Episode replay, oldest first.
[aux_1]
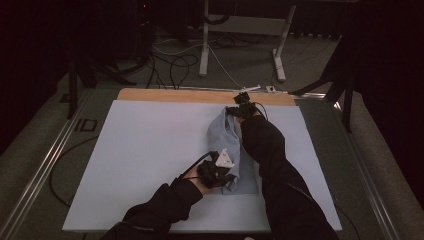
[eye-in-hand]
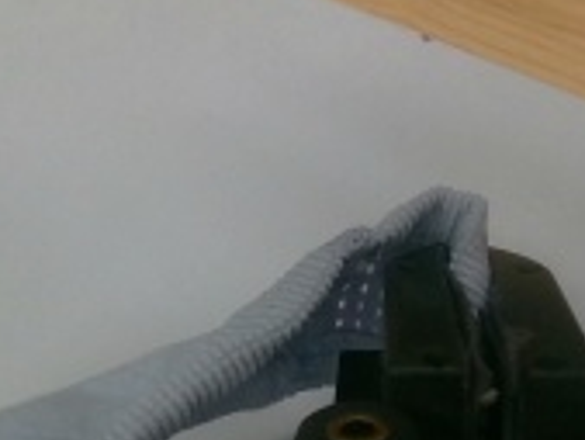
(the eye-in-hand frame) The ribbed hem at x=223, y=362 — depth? 99 millimeters.
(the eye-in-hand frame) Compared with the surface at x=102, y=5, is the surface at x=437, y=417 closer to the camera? Yes.
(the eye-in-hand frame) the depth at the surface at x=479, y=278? 106 millimeters.
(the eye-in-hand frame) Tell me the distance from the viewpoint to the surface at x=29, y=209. 223 millimeters.
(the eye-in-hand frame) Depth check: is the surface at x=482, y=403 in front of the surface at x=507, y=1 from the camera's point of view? Yes.
